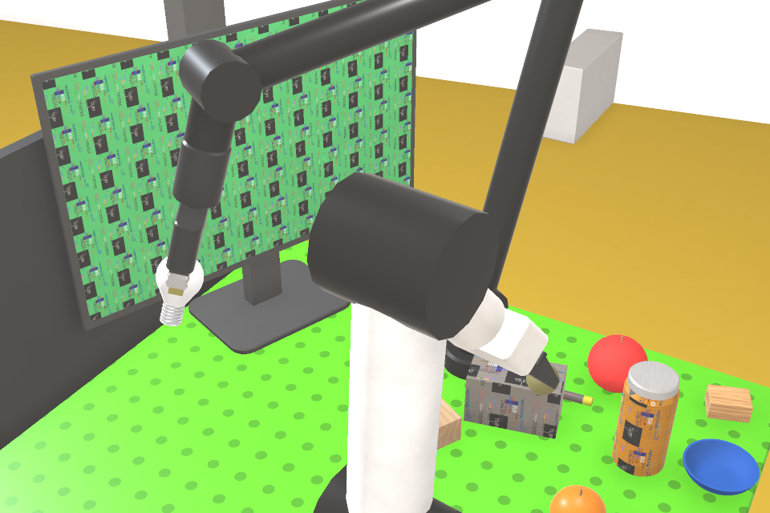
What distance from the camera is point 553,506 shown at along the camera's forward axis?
1111 mm

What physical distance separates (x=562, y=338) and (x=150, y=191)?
648 mm

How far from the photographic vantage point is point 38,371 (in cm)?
127.0

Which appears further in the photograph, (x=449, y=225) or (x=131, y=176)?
(x=131, y=176)

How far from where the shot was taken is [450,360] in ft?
4.48

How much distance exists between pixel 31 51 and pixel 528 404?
4.09 metres

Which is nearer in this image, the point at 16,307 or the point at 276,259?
the point at 16,307

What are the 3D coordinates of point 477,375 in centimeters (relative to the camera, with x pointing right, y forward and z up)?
(12.3, 125.9, -15.8)

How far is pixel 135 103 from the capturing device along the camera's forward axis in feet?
3.97

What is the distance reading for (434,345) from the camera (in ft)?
2.56

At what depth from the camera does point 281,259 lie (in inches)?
64.61

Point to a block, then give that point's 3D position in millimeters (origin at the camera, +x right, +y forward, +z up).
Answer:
[728, 403], at (465, 1287, -199)

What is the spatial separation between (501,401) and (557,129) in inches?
105.55

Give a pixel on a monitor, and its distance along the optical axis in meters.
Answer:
(267, 184), 1.408 meters

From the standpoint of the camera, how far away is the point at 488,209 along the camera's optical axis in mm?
1265

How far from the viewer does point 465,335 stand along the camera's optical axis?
3.334 feet

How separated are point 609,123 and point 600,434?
2.88 metres

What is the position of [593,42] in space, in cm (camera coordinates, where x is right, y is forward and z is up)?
(84.8, 386.6, 86.8)
